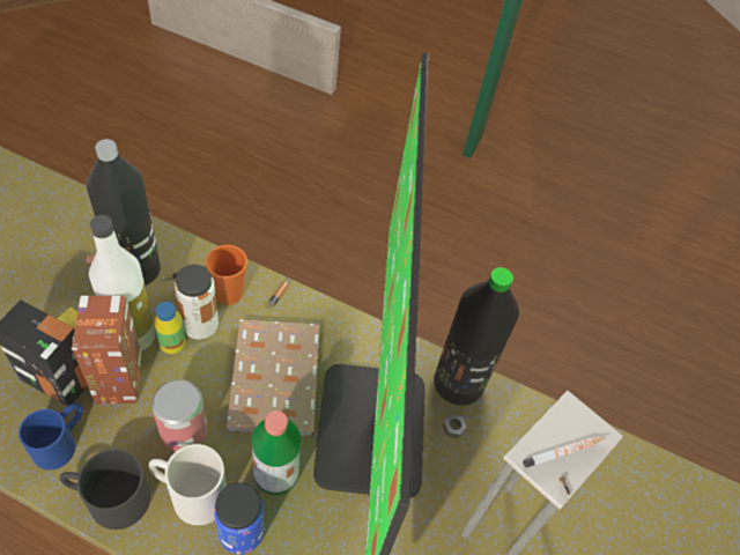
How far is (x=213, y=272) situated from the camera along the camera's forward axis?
4.422 feet

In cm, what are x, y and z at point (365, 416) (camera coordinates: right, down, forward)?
(-0.7, 22.7, 126.5)

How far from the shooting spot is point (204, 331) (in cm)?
130.6

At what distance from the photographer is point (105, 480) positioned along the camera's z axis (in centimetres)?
116.6

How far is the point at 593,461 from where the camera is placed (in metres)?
0.936

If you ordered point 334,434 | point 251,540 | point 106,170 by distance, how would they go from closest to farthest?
point 251,540
point 106,170
point 334,434

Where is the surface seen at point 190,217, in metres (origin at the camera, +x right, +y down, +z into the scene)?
(-0.614, -0.203, 2.624)

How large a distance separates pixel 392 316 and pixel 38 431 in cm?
59.9

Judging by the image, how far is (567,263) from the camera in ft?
8.757

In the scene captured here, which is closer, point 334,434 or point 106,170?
point 106,170

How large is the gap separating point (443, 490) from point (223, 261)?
536 millimetres

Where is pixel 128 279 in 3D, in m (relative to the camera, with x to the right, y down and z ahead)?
(-0.363, 0.003, 1.153)

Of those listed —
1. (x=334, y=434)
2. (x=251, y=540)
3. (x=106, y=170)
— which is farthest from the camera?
(x=334, y=434)

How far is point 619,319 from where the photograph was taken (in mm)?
2552

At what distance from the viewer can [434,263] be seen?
261.4 centimetres

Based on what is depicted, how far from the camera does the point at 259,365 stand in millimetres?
1291

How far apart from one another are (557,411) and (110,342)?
0.626 m

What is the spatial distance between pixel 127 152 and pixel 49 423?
177.2 centimetres

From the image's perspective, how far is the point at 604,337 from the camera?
2.507 metres

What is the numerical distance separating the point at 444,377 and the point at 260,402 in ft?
0.990

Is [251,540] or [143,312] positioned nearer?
[251,540]

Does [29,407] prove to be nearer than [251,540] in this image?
No

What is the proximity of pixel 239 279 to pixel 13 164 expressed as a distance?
57.4 centimetres
